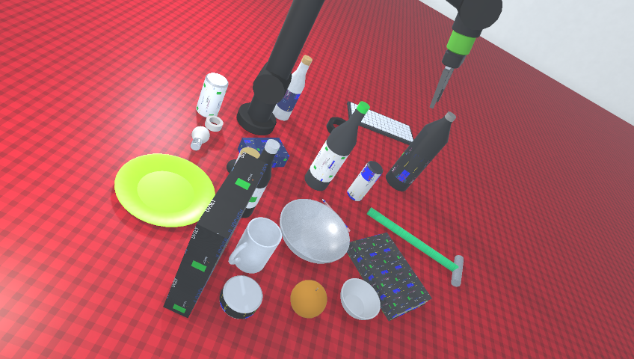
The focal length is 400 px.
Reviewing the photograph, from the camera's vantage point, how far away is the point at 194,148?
1.077 m

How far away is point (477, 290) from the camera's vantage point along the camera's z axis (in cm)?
121.6

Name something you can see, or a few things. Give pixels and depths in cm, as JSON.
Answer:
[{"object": "can", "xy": [365, 181], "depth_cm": 119.2}, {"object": "plate", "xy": [164, 190], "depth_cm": 96.0}, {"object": "hammer", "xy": [422, 247], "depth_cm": 121.0}, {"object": "bowl", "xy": [359, 299], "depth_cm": 99.3}]

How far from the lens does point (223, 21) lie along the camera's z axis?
1676mm

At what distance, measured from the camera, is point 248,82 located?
1443 millimetres

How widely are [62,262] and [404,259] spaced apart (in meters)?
0.807

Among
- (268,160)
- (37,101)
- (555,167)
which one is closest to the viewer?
(268,160)

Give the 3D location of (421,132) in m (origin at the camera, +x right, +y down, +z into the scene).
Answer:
(0.331, -0.151, 1.283)

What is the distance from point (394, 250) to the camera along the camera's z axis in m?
1.127

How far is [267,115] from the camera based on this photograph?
1246mm

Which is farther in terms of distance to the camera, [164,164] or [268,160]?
[164,164]

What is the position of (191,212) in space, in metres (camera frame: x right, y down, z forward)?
(-0.293, 0.076, 0.945)

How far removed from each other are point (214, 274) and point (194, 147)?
370mm

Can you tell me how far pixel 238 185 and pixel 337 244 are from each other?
435 millimetres

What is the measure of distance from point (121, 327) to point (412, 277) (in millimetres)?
706

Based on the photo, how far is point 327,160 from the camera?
1.131m

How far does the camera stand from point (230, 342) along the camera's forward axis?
2.586ft

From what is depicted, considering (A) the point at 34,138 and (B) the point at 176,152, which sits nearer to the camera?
(A) the point at 34,138
